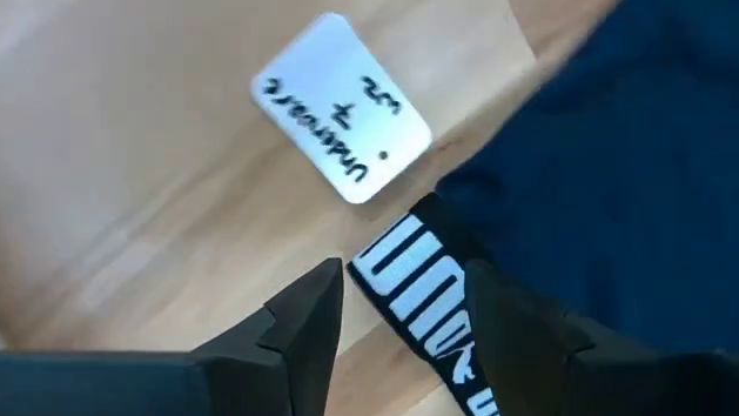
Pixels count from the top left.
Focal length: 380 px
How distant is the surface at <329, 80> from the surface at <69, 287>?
I get 10.3 cm.
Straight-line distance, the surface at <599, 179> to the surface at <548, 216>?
2.5 cm or so.
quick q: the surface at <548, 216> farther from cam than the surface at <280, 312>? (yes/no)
Yes
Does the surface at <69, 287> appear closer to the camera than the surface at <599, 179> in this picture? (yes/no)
Yes
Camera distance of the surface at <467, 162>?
Close to 13.5 cm.
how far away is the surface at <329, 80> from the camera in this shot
Looks like 11.7 cm.
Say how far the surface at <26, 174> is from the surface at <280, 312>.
It's about 9.2 cm.
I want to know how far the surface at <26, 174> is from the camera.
10.7 cm from the camera.
